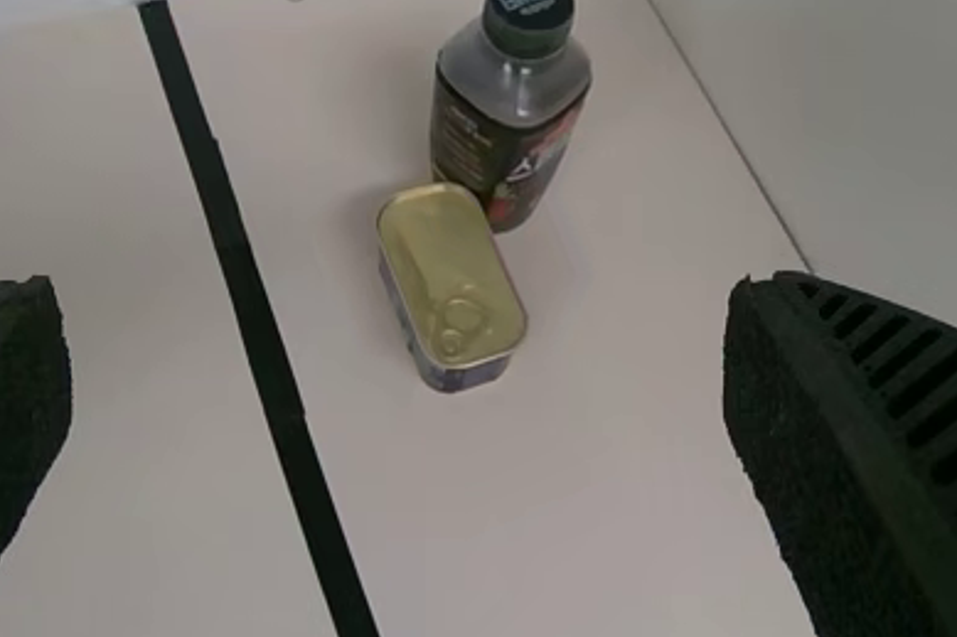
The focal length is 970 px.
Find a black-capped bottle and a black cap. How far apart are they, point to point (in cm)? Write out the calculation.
Black-capped bottle: at (510, 92), depth ≈ 44.8 cm
Black cap: at (527, 18), depth ≈ 42.3 cm
Offset in the image plane ≈ 2.9 cm
Depth offset = 44.8 − 42.3 = 2.5 cm
Total distance = √(offset in the image plane² + depth offset²) = √(2.9² + 2.5²) = 3.8 cm
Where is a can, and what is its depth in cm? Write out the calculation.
Pixel: (451, 291)
Opposite edges: (395, 306), (503, 264)
Size in pixels = √((503 − 395)² + (306 − 264)²) = 116 px
Physical size ≈ 5.9 cm
Depth = focal length × physical size ÷ size in pixels = 970 × 5.9 ÷ 116 = 49.3 cm
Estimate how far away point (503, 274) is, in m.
0.49
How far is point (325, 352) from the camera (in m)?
0.51
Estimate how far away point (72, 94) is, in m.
0.57
